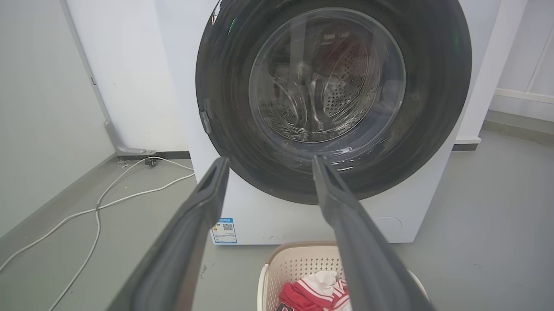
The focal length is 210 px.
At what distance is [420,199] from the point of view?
21.54 inches

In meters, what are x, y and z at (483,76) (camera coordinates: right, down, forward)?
(0.969, -0.344, 0.942)

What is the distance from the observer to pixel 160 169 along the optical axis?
3.682ft

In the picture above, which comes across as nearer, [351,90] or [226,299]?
[351,90]

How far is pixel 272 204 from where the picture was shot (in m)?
0.567

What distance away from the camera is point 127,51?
0.940 m

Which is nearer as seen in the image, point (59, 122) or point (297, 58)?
point (297, 58)

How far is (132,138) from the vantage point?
115.2cm

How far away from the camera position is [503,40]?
2.838 feet

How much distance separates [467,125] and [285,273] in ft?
3.882

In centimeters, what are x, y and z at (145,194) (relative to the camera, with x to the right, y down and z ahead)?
(-58.6, 20.1, 95.2)

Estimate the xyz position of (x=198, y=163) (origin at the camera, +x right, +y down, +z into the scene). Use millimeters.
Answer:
(-185, 32, 513)

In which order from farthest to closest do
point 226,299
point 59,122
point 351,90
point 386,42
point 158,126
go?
point 158,126
point 59,122
point 226,299
point 351,90
point 386,42

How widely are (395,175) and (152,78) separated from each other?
3.519ft

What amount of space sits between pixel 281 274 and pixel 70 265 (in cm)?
69.0

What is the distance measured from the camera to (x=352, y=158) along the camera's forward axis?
470 mm

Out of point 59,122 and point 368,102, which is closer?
point 368,102

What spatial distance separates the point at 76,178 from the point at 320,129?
1.112 metres

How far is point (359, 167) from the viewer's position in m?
0.459

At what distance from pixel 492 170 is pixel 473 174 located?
106 mm

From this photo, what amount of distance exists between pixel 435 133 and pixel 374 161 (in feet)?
0.400

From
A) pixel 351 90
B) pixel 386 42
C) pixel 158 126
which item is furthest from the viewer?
pixel 158 126

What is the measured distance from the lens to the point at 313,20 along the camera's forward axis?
371 mm
